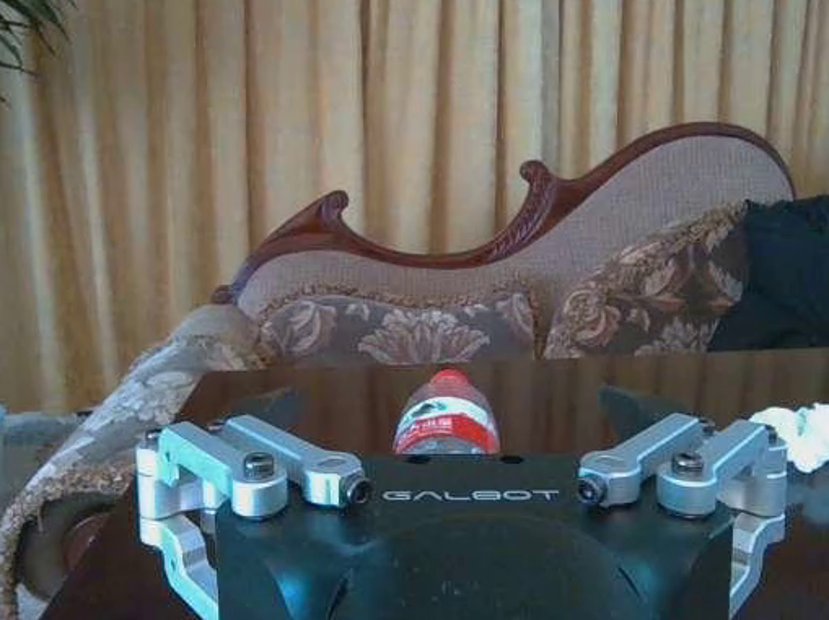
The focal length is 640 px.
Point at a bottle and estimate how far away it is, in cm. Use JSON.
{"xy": [445, 422], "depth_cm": 36.7}
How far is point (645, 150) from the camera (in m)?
1.84
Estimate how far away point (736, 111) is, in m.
2.38
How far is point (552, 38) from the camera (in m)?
2.27
